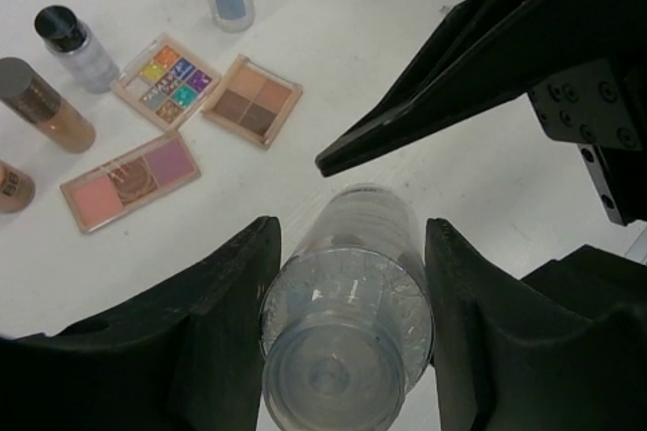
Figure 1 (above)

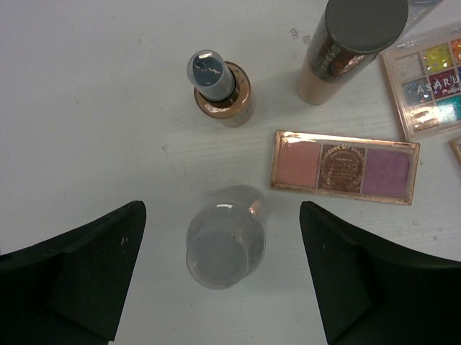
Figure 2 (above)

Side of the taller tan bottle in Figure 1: left.
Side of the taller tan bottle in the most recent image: right.
